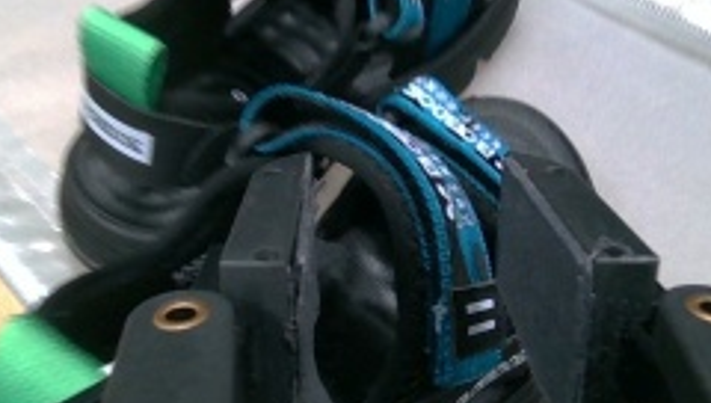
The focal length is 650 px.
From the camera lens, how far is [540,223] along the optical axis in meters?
0.081

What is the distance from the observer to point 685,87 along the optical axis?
0.777 feet

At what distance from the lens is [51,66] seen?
251mm

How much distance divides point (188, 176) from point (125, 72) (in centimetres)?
3.0

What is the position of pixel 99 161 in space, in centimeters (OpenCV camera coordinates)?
(-7.6, -1.2, 19.1)

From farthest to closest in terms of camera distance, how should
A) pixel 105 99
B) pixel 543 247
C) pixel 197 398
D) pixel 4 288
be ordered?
pixel 4 288
pixel 105 99
pixel 543 247
pixel 197 398

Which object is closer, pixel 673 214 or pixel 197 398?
pixel 197 398

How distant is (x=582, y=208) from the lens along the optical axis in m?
0.080

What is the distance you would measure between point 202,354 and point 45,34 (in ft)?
0.791

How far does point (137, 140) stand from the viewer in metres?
0.148

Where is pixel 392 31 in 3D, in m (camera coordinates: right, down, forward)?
(0.010, -0.048, 0.177)

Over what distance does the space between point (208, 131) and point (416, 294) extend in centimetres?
7.0

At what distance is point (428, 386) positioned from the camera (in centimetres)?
12.5

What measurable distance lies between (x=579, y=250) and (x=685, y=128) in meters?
0.185

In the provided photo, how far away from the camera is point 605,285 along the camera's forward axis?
7.0 centimetres

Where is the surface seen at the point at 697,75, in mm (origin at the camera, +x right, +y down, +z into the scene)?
(129, -47, 239)

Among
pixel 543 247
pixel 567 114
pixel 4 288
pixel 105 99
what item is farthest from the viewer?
pixel 4 288

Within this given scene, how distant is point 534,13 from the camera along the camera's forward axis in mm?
259

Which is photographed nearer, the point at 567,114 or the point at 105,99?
the point at 105,99

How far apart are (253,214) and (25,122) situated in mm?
192

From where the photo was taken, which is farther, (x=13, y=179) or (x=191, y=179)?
(x=13, y=179)

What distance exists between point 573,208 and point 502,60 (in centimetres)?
18.0

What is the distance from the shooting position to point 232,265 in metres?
0.072
